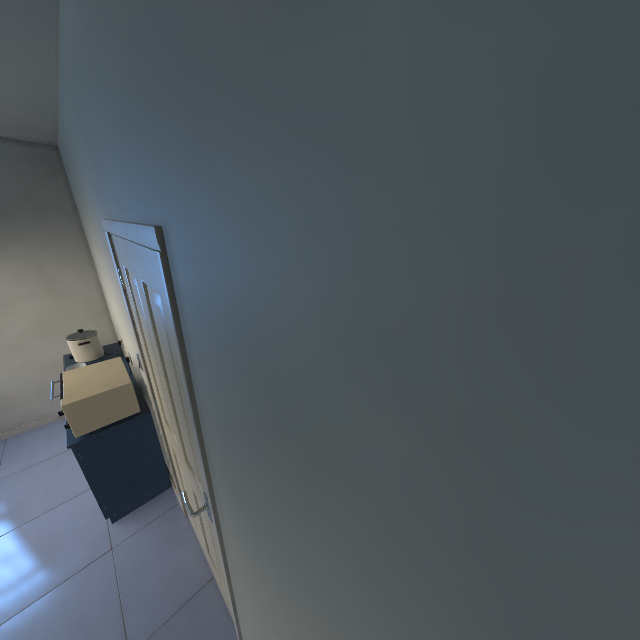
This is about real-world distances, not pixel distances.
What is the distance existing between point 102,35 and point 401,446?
2.765 ft

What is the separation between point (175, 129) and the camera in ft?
1.079

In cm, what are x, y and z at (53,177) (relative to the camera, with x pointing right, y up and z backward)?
(-233.1, 124.6, -209.5)

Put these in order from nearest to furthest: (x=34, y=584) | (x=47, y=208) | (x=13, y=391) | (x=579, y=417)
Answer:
(x=579, y=417), (x=34, y=584), (x=47, y=208), (x=13, y=391)

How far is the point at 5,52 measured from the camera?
0.871 meters

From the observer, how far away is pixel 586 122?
8.6 cm

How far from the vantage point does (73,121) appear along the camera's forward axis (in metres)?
1.020

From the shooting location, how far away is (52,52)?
861 mm

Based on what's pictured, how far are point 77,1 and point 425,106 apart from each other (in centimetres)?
92.2

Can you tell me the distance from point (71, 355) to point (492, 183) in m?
3.330

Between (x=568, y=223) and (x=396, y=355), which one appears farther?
(x=396, y=355)

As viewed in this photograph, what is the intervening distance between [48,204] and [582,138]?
3.357 m

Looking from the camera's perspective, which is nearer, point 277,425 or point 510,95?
point 510,95

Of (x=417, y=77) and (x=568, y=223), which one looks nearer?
(x=568, y=223)

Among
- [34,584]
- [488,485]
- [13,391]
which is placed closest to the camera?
[488,485]

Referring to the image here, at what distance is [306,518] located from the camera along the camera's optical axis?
332mm

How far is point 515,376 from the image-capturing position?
0.393ft

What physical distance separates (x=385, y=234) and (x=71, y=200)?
3.279m

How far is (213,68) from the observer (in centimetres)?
23.5

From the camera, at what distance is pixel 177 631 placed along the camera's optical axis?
1.291m

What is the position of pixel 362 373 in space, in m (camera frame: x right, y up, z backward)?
(0.034, -0.043, -0.192)

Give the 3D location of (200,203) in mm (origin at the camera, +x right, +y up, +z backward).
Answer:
(-164, 160, -329)

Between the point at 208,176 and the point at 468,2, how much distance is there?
282mm
